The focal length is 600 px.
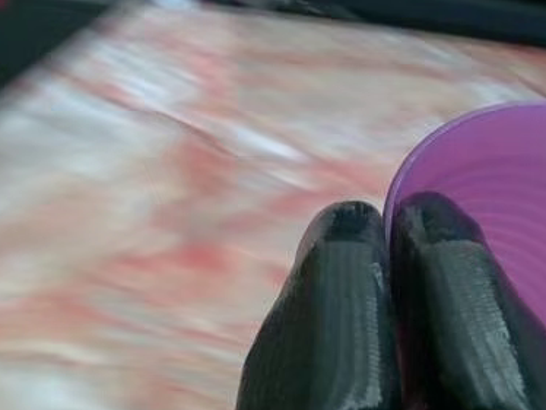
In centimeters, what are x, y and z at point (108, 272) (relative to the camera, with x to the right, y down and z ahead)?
(-8.8, 3.7, 33.9)

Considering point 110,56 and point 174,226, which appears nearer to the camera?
point 174,226

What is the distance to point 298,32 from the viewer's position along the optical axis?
0.835 m

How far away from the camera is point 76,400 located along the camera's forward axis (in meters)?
0.268

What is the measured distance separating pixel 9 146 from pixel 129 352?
22.1cm

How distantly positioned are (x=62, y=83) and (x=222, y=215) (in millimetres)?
239

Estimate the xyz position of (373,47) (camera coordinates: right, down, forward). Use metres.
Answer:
(0.139, -0.217, 0.803)

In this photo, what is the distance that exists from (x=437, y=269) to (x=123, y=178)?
37.1 cm

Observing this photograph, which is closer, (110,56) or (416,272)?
(416,272)

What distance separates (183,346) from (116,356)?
0.101 feet

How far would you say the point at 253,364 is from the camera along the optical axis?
0.067 meters

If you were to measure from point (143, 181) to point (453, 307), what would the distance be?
1.223ft

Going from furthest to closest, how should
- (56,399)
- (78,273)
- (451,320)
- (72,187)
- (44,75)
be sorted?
(44,75)
(72,187)
(78,273)
(56,399)
(451,320)

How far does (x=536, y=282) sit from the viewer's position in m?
0.135

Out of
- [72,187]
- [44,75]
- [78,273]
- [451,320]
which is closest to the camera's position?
[451,320]

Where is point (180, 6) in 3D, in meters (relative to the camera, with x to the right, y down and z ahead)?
(-0.132, -0.288, 0.872)

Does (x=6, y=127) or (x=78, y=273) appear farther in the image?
(x=6, y=127)

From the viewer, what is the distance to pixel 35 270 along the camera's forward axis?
1.100ft

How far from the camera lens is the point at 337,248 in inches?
2.86

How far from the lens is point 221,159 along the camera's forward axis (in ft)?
1.493

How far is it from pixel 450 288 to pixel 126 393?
23.5cm

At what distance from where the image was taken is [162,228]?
376 millimetres

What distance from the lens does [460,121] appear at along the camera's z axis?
11.4 cm
